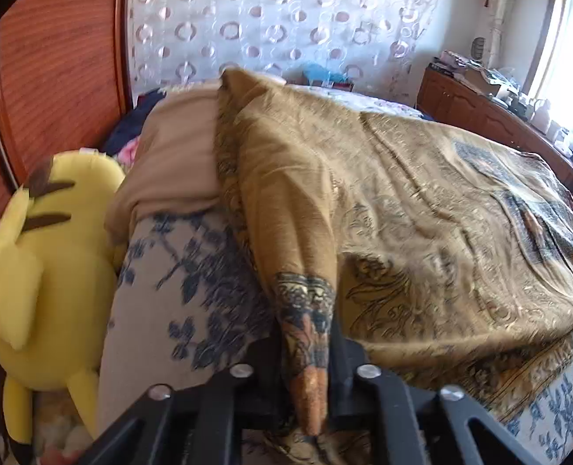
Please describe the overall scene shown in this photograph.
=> The photograph shows a bed covered with a floral sheet, with a large patterned cloth spread across it and gathered up toward the camera. Black gripper fingers are visible at the bottom edge. A yellow plush toy stands to the left, and a wooden surface holding assorted items is in the background.
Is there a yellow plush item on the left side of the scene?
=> Yes, a yellow plush item is on the left side.
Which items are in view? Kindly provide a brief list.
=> Bed, patterned cloth, floral sheet, beige pillow, yellow plush toy, wooden furniture, black gripper
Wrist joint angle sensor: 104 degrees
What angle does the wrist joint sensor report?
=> The wrist joint sensor reports 104 degrees.
Range to point (168, 40)? [inches] Tell me briefly.
=> It's roughly 56.0 in from the lens.
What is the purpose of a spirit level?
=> A spirit level is used to check whether a surface is horizontal or vertical.
